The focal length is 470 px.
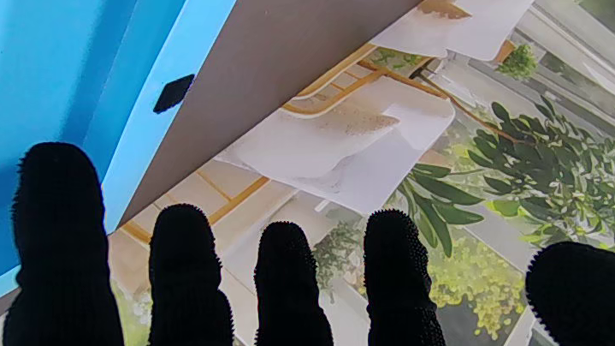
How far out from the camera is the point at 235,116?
0.571m

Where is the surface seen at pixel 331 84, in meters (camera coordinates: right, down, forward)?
(0.037, -0.140, 0.745)

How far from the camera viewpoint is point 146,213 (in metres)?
0.553

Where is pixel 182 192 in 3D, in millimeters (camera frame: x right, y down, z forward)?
(-158, 24, 583)

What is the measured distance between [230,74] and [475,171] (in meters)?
0.401

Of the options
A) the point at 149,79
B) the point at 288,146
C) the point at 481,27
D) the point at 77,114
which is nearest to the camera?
the point at 149,79

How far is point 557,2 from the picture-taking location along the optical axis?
3.175ft

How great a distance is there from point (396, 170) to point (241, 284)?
274 millimetres

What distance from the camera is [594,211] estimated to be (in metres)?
0.703

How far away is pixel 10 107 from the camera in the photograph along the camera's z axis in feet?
0.812

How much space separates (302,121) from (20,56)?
1.563 feet

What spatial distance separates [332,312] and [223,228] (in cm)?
16.3

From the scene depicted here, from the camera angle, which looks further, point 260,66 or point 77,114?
point 260,66

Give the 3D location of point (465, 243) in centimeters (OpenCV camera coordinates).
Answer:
(20.4, 9.1, 61.7)

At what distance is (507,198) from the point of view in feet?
2.221

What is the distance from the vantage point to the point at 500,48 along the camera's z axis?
2.942ft

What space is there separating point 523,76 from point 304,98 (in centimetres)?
42.0

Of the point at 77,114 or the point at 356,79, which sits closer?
the point at 77,114

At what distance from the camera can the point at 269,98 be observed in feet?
2.045

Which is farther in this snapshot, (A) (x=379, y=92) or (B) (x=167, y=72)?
(A) (x=379, y=92)

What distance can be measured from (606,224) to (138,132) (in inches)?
26.99

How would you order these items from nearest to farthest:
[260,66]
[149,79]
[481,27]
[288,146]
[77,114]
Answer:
[149,79] < [77,114] < [260,66] < [288,146] < [481,27]

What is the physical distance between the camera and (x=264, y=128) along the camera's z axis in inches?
26.17
